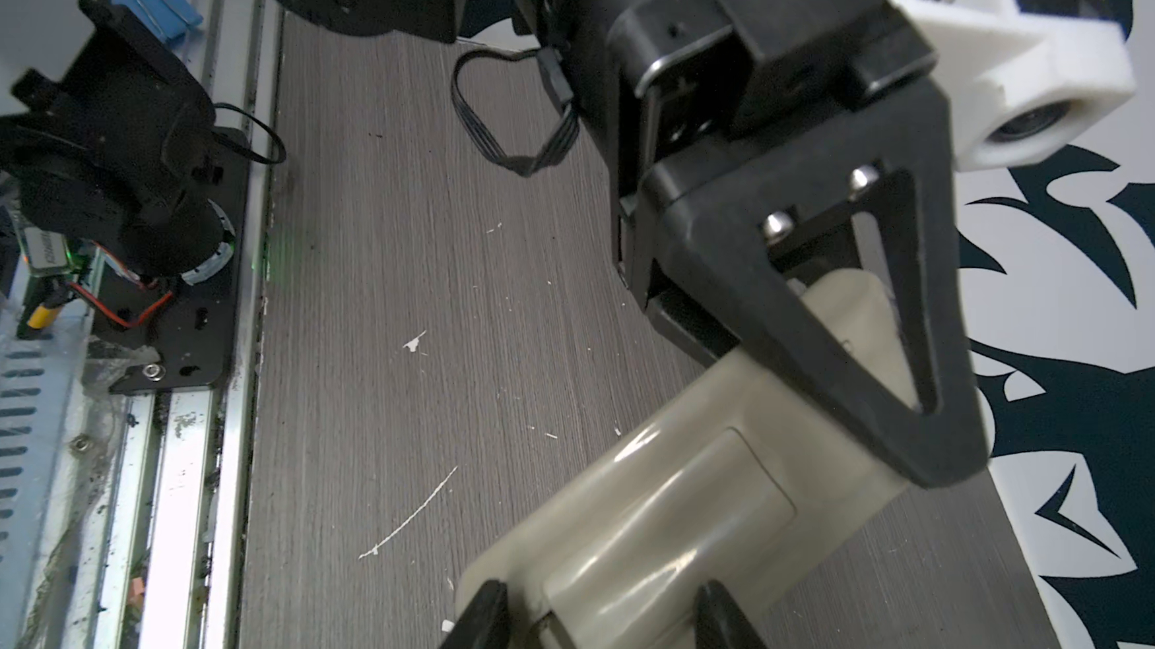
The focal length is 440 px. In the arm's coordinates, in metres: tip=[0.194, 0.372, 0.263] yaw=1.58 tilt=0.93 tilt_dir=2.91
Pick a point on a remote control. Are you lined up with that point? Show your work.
Remote control: at (658, 517)
Spot straight below the gripper: (598, 602)
Offset right in the picture ≈ 0.012 m
Offset up in the picture ≈ 0.016 m
Picture right, in the arm's axes = (cos(yaw), sin(yaw)) = (cos(1.58), sin(1.58)) = (-0.009, 1.000)
Picture up, in the arm's axes = (-sin(yaw), cos(yaw)) = (-1.000, -0.009)
Move = offset right × picture right + offset up × picture up = 0.012 × (-0.009, 1.000) + 0.016 × (-1.000, -0.009) = (-0.016, 0.012) m
Target = tip + move = (0.194, 0.372) + (-0.016, 0.012) = (0.178, 0.384) m
Distance to move = √((-0.016)² + 0.012²) = 0.02000 m
Lined up (within 0.02 m)? 0.02000 ≥ 0.02, so no
